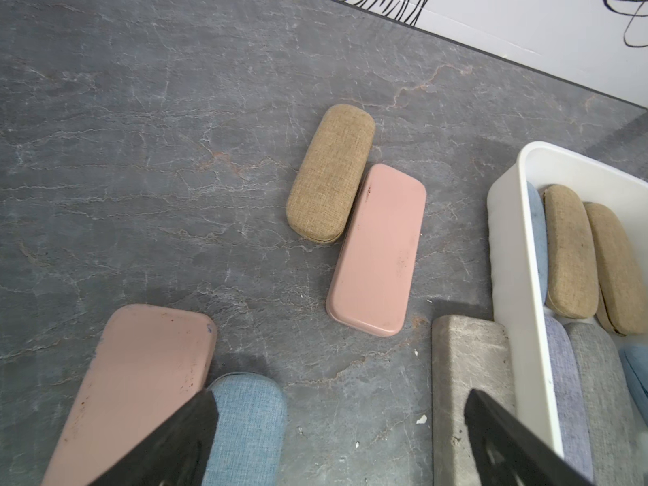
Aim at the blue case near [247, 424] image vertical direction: down
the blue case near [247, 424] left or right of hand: left
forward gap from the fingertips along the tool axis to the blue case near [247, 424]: 5.0 cm
